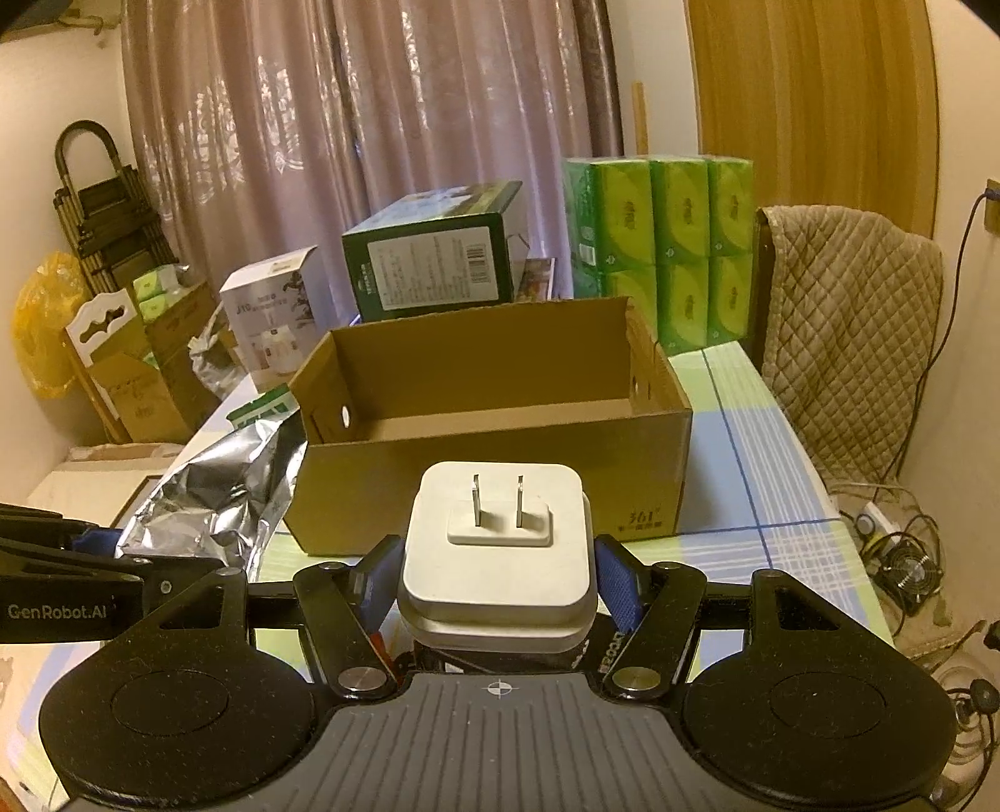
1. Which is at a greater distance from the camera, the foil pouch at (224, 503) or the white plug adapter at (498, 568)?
The foil pouch.
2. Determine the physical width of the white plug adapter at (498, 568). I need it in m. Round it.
0.05 m.
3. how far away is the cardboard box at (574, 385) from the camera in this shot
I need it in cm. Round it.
52 cm.
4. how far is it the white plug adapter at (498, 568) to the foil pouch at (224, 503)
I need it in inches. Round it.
5 in.
